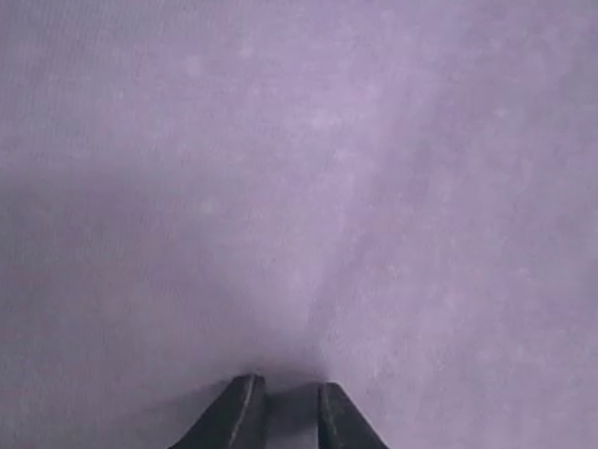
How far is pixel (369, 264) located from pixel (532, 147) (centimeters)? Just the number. 3.5
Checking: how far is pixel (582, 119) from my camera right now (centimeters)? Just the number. 13.8
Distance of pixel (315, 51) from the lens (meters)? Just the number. 0.123
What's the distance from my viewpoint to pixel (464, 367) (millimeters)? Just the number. 157
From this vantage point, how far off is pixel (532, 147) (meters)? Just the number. 0.139
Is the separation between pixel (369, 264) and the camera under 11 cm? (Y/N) N
